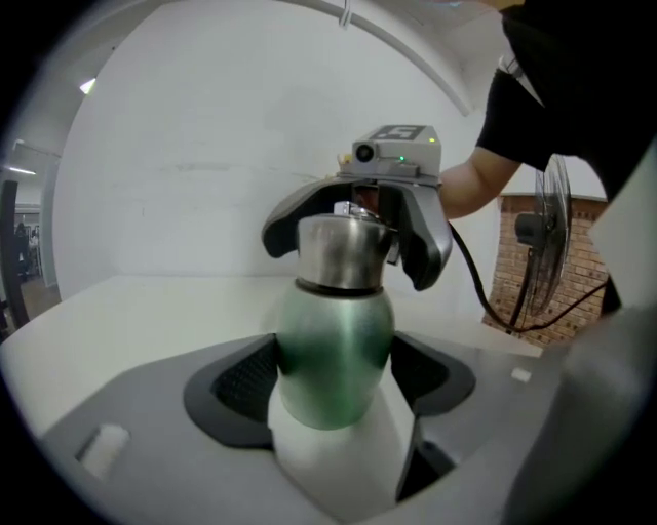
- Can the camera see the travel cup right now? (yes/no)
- yes
